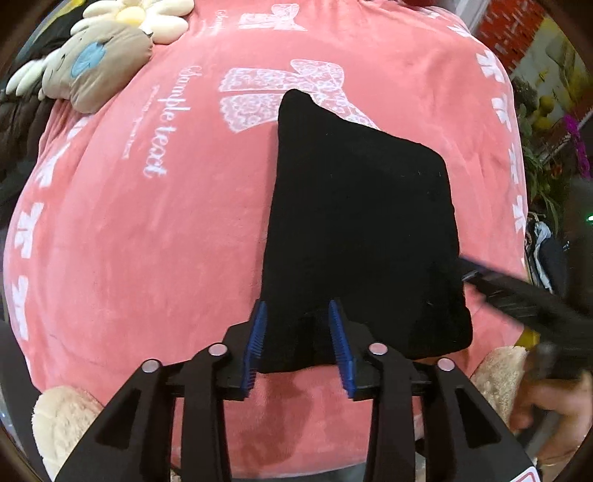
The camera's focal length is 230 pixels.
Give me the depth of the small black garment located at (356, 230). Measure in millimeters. 192
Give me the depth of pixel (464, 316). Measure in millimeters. 173
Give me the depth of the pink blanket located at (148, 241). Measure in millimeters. 186
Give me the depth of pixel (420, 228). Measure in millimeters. 203
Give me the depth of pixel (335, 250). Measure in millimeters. 184
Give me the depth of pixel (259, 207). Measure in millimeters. 207
